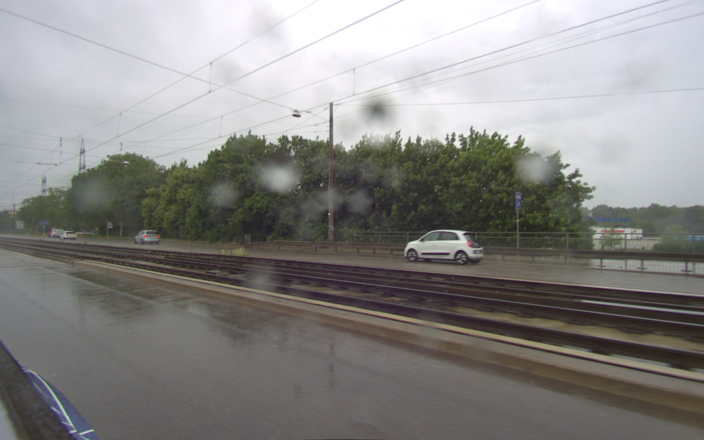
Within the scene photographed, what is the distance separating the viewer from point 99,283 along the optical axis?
9.39 meters

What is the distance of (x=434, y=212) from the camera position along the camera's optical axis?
29142mm

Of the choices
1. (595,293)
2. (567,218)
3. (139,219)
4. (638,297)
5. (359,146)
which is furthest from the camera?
(139,219)

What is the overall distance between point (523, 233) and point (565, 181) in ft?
13.7

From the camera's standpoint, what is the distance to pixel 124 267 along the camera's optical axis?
12.3 metres

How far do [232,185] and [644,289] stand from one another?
38.4 metres

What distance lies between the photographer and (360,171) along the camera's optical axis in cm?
3106

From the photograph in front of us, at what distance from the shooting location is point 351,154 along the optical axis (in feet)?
110

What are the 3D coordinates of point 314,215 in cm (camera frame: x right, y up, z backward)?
(-290, 27, -3345)

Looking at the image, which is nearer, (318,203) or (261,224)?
(318,203)

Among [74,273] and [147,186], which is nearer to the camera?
[74,273]

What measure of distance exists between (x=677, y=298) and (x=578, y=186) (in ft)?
59.2

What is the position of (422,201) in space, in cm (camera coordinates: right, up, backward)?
(596, 134, -2875)

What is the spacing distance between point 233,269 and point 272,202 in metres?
25.2

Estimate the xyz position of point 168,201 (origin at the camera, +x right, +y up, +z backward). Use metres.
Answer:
(-27.28, 2.58, -56.10)

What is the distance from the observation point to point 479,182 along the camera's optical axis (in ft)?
76.8

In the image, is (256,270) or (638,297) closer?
(638,297)

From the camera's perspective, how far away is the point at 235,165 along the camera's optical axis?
41.8 metres

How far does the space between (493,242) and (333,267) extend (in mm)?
6985

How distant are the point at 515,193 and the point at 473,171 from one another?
14.7 feet

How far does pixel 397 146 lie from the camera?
109ft

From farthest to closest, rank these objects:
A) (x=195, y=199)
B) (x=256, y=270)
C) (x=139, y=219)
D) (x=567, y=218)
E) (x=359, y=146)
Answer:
(x=139, y=219)
(x=195, y=199)
(x=359, y=146)
(x=567, y=218)
(x=256, y=270)

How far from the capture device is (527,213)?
2199 cm
